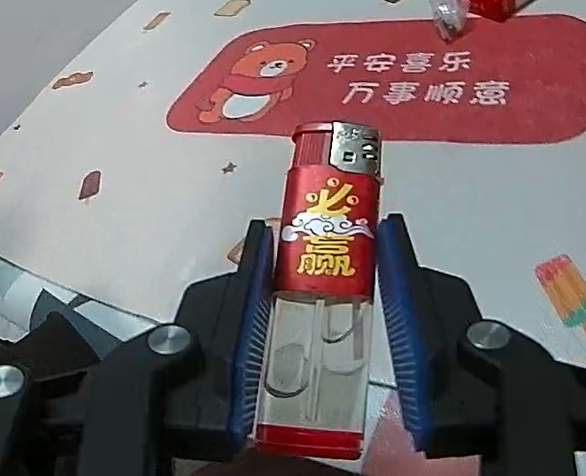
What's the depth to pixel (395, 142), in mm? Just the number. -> 383
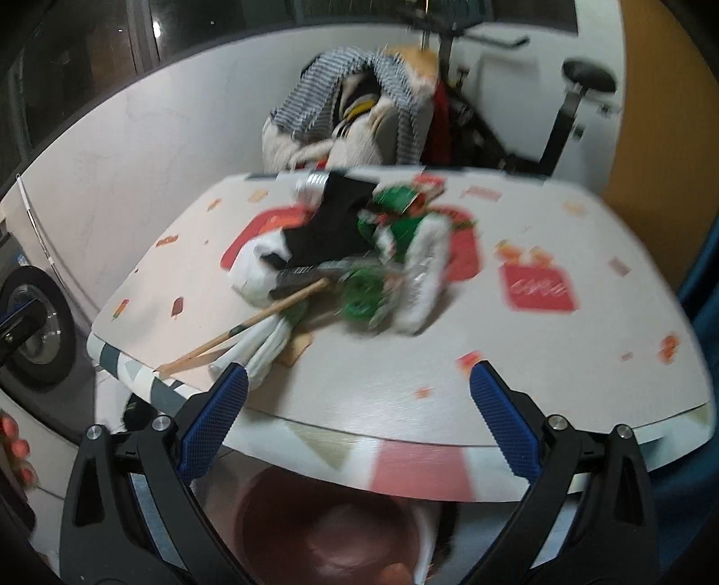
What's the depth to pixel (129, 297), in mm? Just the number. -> 376
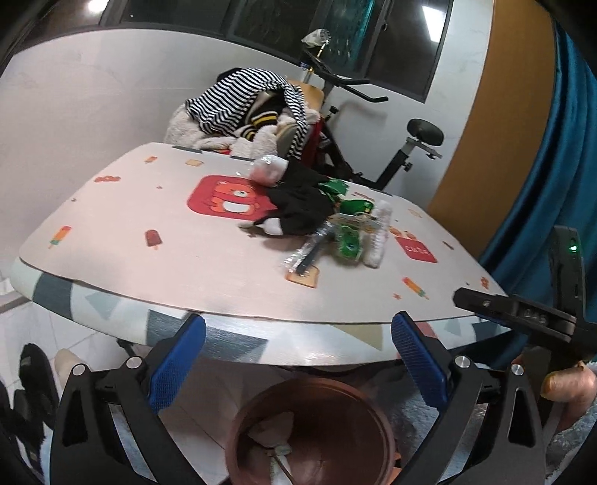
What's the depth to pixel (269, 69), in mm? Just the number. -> 1135
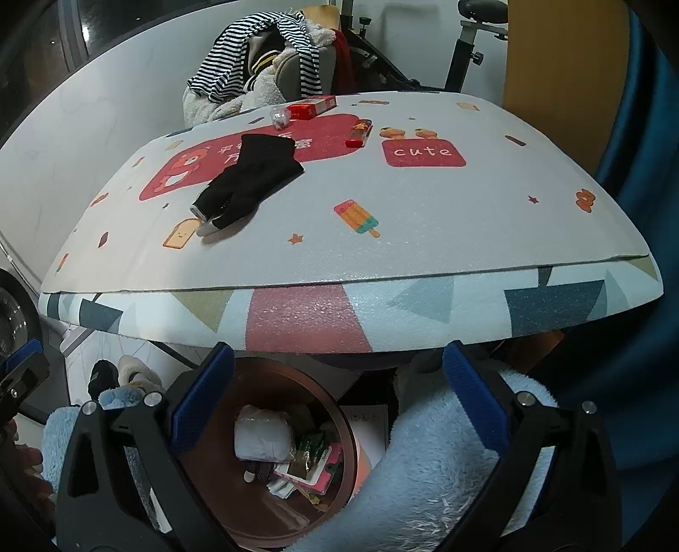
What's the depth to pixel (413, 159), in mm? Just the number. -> 271
